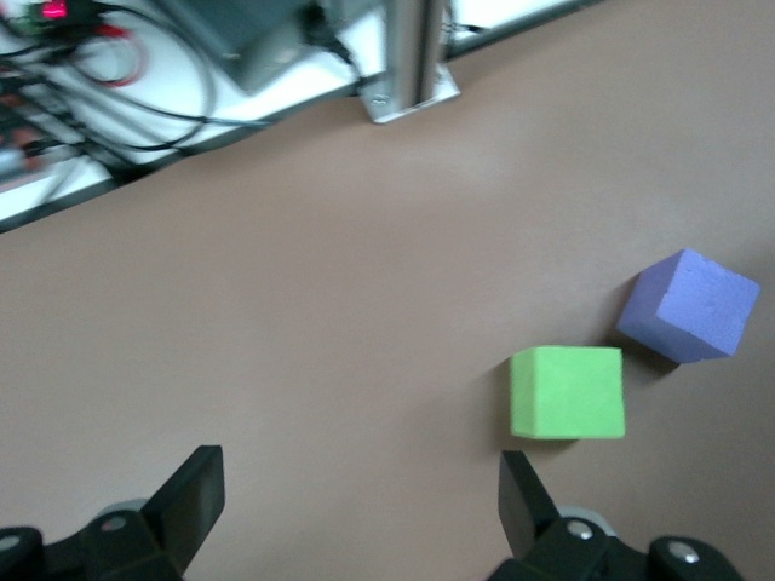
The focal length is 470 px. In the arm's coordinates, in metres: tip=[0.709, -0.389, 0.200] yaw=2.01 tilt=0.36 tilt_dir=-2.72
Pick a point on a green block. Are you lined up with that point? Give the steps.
Green block: pixel (568, 391)
Spot straight below the gripper: (378, 448)
Offset right in the picture: about 0.131 m
Offset up in the picture: about 0.037 m
Picture right, in the arm's axes = (cos(yaw), sin(yaw)) = (cos(2.01), sin(2.01)) = (-0.425, 0.905)
Picture up, in the arm's axes = (-sin(yaw), cos(yaw)) = (-0.905, -0.425)
Move = offset right * picture right + offset up * picture up = 0.131 * (-0.425, 0.905) + 0.037 * (-0.905, -0.425) = (-0.089, 0.103) m
Goal = tip + move = (0.709, -0.389) + (-0.089, 0.103) = (0.620, -0.286) m
Length of the move = sqrt((-0.089)^2 + 0.103^2) = 0.136 m
Lined up (within 0.02 m)? 0.136 >= 0.02, so no
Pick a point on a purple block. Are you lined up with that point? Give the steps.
Purple block: pixel (688, 306)
Spot straight below the gripper: (378, 448)
Offset right in the picture: about 0.223 m
Offset up in the picture: about 0.094 m
Picture right, in the arm's axes = (cos(yaw), sin(yaw)) = (cos(2.01), sin(2.01)) = (-0.425, 0.905)
Picture up, in the arm's axes = (-sin(yaw), cos(yaw)) = (-0.905, -0.425)
Move = offset right * picture right + offset up * picture up = 0.223 * (-0.425, 0.905) + 0.094 * (-0.905, -0.425) = (-0.180, 0.162) m
Goal = tip + move = (0.709, -0.389) + (-0.180, 0.162) = (0.529, -0.227) m
Length of the move = sqrt((-0.180)^2 + 0.162^2) = 0.242 m
Lined up (within 0.02 m)? 0.242 >= 0.02, so no
